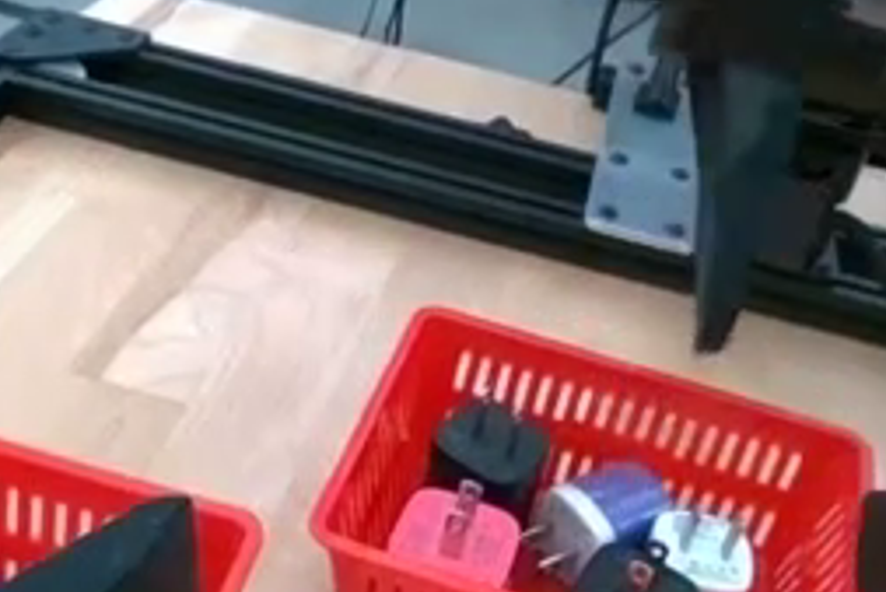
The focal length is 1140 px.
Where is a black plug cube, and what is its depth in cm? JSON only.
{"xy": [492, 446], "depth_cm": 36.5}
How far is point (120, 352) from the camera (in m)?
0.426
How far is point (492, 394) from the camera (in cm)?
38.4
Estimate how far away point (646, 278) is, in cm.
50.7
